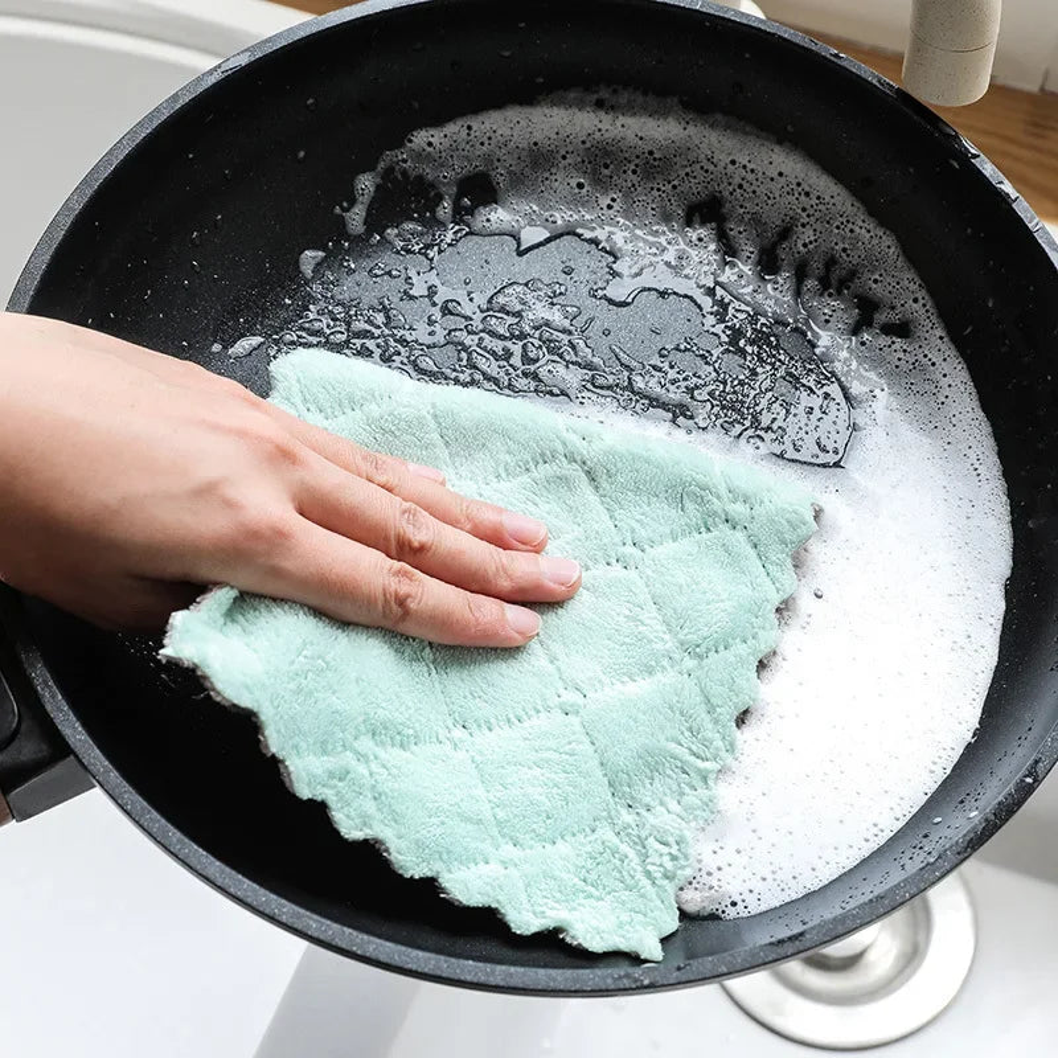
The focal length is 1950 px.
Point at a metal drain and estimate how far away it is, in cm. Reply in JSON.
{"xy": [870, 977], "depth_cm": 72.4}
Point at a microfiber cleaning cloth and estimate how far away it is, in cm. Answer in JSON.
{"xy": [554, 709], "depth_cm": 50.9}
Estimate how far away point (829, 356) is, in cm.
58.1
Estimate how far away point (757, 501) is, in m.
0.53
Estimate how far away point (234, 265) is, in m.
0.60
